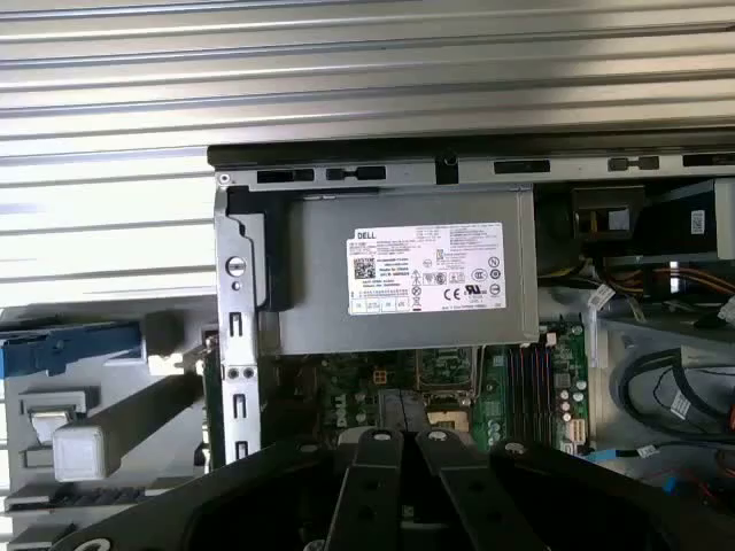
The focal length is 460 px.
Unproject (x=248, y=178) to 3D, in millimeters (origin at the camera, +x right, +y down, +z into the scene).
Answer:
(-56, -48, 213)

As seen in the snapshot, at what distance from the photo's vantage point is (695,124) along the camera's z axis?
37.7cm

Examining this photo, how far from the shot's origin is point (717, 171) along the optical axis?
0.714 feet

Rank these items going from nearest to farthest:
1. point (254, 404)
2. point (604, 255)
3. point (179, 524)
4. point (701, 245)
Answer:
point (179, 524)
point (254, 404)
point (701, 245)
point (604, 255)

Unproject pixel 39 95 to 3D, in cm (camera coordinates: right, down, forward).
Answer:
(-27.6, -15.6, 37.7)

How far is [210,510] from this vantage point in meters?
0.09

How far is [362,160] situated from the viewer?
0.21m

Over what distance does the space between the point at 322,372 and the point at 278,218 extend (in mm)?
185

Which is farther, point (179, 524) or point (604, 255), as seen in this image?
point (604, 255)

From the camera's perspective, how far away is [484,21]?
37.6 cm

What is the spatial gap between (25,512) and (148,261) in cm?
21.7

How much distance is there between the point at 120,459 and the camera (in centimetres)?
25.4

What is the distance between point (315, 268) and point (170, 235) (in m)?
0.21

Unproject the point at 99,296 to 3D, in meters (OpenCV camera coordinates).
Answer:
(-0.227, 0.013, 0.379)

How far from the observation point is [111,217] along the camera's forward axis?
1.242ft

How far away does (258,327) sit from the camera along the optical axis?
214mm

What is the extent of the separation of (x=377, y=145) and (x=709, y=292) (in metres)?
0.31

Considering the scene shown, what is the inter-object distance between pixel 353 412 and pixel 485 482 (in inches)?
11.25

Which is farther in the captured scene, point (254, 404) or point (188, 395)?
point (188, 395)

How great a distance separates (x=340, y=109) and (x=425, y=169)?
0.19 metres

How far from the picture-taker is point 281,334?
0.22 m

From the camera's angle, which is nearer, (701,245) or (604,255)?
(701,245)

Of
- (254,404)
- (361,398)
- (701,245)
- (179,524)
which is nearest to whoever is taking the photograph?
(179,524)
